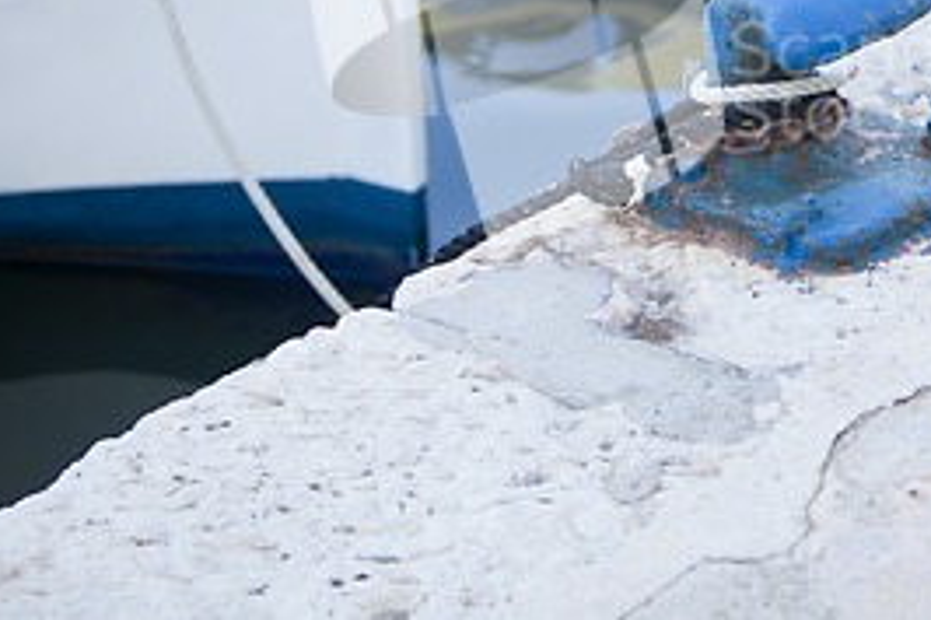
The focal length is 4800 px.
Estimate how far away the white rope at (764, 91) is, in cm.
537.5
